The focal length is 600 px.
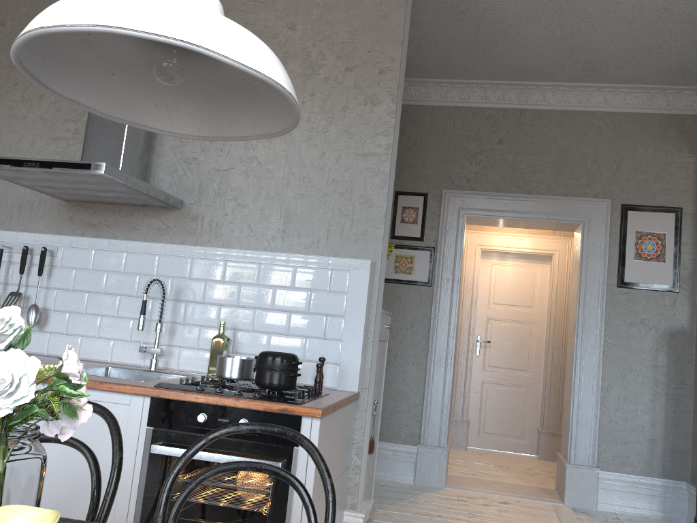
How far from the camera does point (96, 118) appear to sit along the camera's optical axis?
3.18m

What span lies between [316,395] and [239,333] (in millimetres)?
702

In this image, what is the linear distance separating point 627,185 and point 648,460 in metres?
2.14

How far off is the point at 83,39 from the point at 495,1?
11.3 feet

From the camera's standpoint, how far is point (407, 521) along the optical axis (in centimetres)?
379

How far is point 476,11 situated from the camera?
3950 millimetres

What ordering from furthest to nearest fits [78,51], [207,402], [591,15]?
[591,15]
[207,402]
[78,51]

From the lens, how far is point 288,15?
3.35 meters

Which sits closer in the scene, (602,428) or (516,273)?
(602,428)

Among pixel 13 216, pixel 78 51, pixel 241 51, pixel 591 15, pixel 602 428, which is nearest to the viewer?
pixel 241 51

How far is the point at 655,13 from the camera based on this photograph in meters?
3.77

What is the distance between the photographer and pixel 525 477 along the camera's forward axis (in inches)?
214

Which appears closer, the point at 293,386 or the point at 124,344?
the point at 293,386

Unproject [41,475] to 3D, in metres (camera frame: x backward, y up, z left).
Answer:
(-0.96, -0.34, 0.53)

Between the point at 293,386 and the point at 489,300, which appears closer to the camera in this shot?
the point at 293,386

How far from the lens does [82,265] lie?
3298 millimetres

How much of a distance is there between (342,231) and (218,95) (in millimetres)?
2145

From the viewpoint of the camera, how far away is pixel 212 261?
125 inches

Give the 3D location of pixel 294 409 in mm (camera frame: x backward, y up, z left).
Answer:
(-2272, -558, 302)

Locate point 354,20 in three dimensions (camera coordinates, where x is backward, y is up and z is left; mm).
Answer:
(-3280, 1313, 106)

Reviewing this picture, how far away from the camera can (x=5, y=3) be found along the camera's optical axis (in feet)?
12.0

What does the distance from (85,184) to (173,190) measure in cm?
53

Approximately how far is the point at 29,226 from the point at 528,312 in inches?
198
